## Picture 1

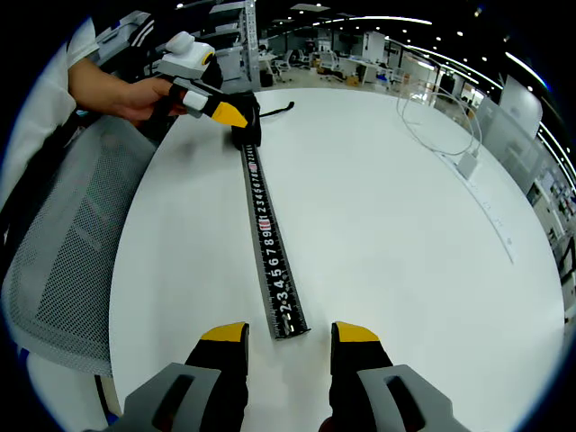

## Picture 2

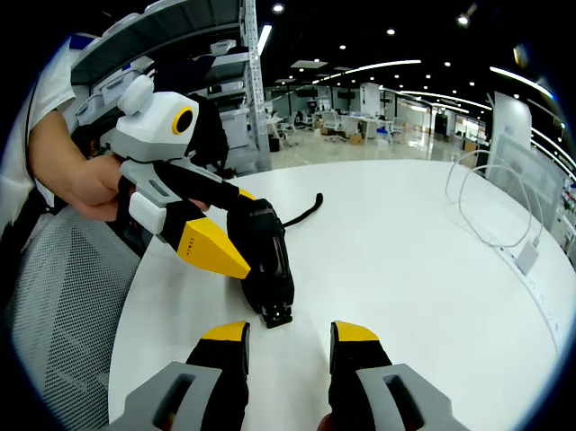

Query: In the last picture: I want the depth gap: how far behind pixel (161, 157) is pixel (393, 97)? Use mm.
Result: 3884
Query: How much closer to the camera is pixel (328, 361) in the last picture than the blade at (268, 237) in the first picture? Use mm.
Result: 44
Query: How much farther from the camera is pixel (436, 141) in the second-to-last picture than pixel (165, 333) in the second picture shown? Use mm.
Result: 188
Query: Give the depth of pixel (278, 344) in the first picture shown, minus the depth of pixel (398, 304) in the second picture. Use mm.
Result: -31
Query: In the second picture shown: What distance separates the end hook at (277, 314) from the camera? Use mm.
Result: 155
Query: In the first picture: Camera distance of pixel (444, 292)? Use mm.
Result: 143
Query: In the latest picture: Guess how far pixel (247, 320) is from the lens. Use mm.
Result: 162
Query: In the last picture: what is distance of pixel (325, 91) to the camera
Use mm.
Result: 4554
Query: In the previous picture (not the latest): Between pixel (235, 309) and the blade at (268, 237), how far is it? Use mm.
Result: 68
